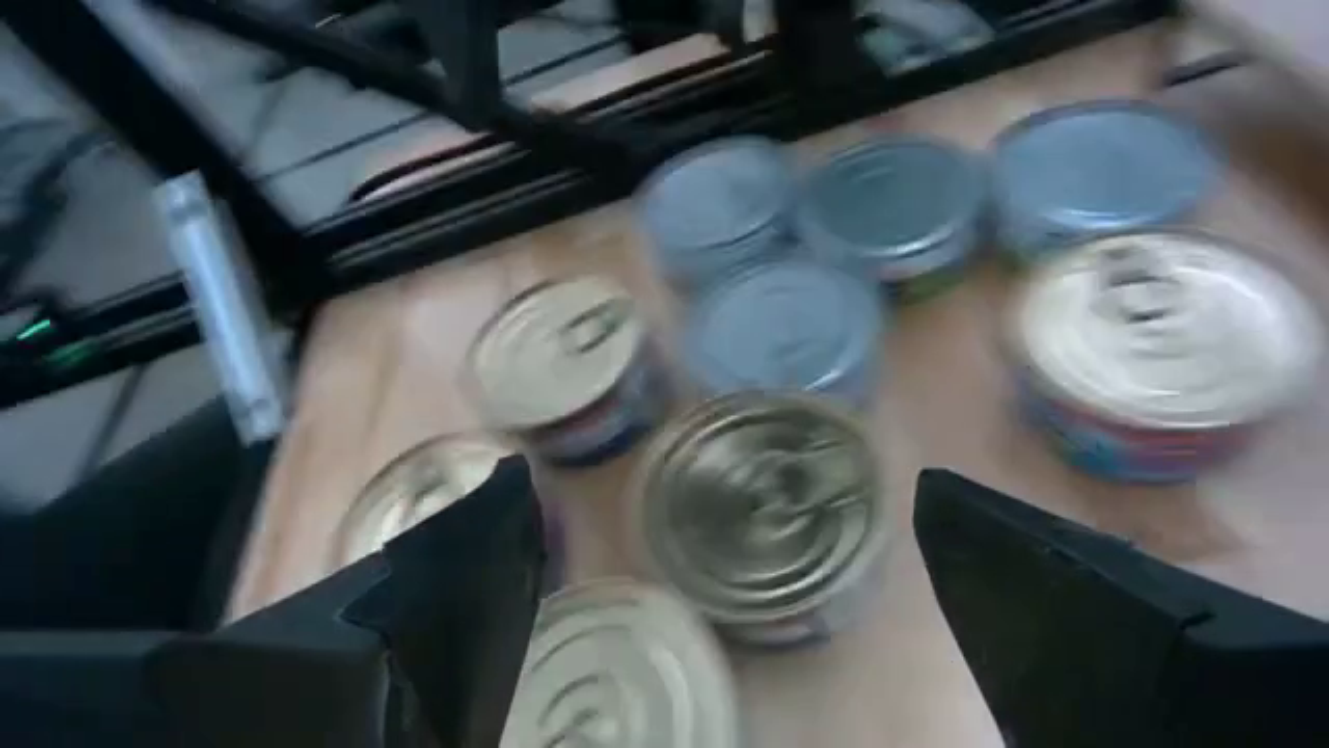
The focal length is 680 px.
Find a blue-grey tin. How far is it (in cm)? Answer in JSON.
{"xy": [893, 198], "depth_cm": 30.5}
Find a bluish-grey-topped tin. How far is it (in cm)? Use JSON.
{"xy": [1105, 167], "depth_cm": 27.8}
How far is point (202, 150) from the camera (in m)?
0.372
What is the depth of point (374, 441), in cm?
35.6
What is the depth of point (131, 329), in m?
0.481
